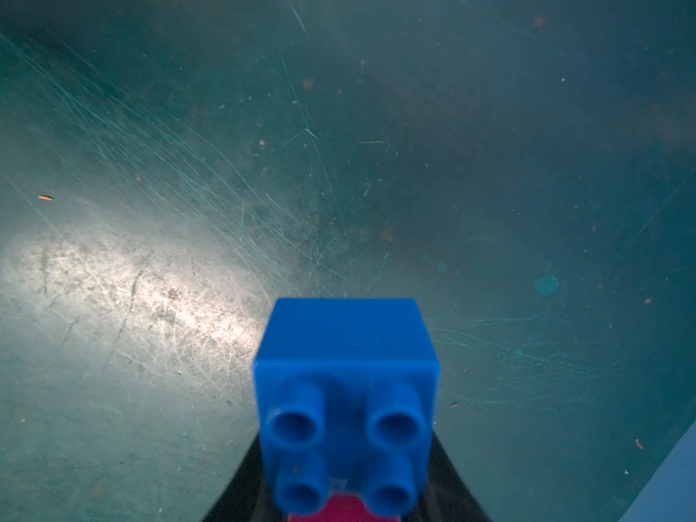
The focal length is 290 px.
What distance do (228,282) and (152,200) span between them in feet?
0.19

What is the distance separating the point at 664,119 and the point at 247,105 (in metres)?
0.28

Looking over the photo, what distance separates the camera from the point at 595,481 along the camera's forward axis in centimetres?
29.6

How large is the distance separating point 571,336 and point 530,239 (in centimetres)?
9.2

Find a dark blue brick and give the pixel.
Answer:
[346,385]

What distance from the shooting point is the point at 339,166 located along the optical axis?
0.17m

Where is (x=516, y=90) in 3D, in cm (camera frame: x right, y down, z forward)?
(10.3, -9.9, 18.3)

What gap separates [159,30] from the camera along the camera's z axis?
0.14 m

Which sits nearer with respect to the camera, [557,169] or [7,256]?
[7,256]

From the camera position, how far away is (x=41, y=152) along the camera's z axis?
5.53 inches

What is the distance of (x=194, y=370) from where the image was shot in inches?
7.31

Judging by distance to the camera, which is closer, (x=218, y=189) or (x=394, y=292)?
(x=218, y=189)

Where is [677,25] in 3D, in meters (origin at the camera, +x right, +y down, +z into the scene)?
(0.213, -0.142, 0.194)

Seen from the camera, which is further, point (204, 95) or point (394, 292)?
point (394, 292)

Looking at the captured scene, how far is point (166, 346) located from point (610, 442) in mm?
388

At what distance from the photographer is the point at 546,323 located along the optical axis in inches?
9.24

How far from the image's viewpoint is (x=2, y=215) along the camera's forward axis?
14.3 cm

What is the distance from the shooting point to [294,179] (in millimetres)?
169
